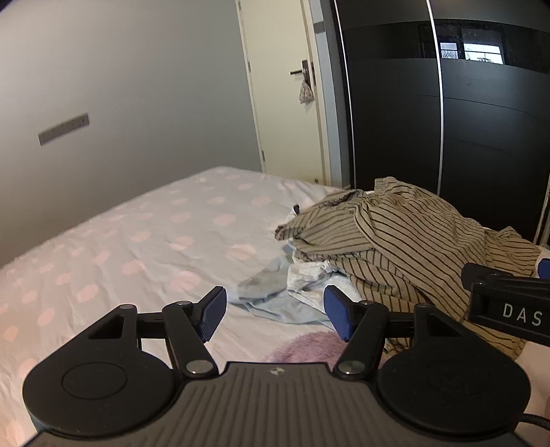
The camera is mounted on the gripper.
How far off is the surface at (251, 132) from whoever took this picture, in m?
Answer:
about 2.412 m
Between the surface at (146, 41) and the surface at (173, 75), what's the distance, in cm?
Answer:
about 39.4 cm
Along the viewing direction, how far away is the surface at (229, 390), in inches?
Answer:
about 2.0 in
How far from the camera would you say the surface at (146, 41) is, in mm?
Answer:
about 1471 mm
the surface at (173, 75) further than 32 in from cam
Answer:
yes
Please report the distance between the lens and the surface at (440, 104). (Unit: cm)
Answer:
about 128.1 cm
